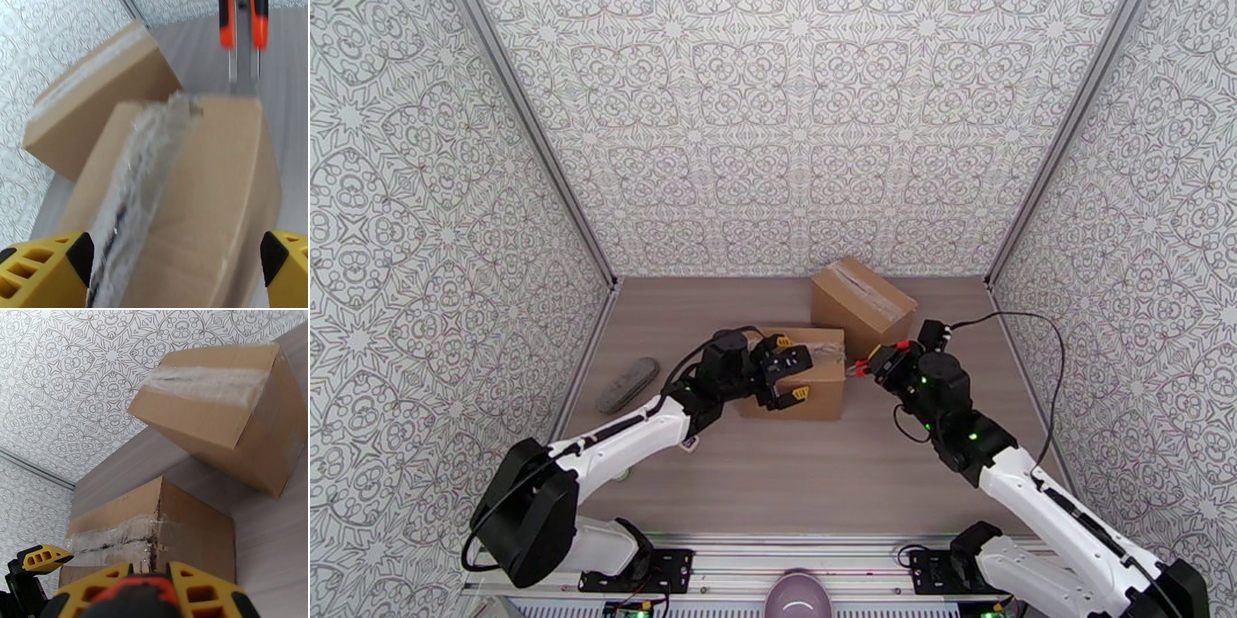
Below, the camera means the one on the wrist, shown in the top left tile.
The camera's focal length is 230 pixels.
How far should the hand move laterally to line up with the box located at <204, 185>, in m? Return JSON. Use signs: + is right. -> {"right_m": 0.014}
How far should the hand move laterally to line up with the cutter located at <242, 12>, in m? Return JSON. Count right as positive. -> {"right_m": 0.039}
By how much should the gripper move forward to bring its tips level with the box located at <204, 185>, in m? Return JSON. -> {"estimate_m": 0.037}
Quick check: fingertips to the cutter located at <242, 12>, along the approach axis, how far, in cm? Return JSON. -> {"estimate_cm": 8.0}
